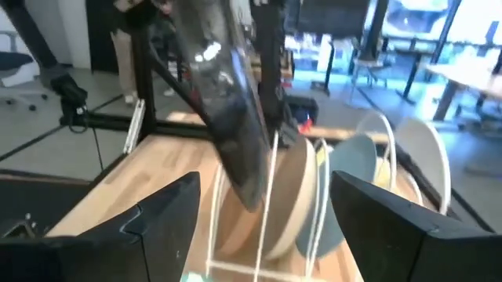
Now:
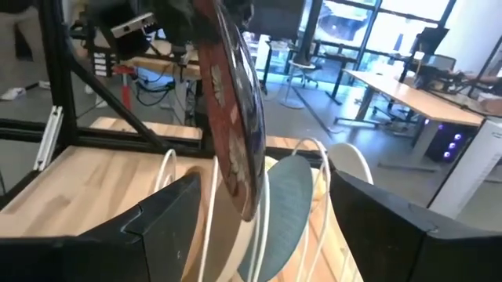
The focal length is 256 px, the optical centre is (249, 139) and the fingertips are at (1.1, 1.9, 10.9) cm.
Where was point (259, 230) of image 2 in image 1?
[318, 205]
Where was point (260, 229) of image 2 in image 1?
[319, 204]
